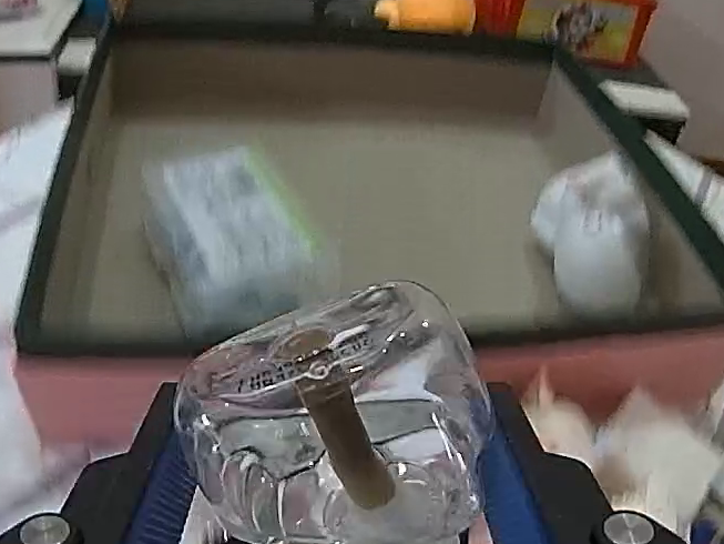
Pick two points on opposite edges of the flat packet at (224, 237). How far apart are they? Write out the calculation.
Actual span ~ 6.6 cm
Opposite edges: (152, 263), (302, 209)
Span in the image = sqrt((302 - 152)**2 + (263 - 209)**2) = 159 px
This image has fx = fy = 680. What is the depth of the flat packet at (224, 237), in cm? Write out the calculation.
Depth = focal length * actual span / span in the image = 680 * 6.6 / 159 = 28.2 cm
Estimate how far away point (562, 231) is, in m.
0.300
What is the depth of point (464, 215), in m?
0.347
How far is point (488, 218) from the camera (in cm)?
34.7
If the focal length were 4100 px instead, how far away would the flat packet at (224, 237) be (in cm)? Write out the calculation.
Depth = focal length * actual span / span in the image = 4100 * 6.6 / 159 = 170.2 cm
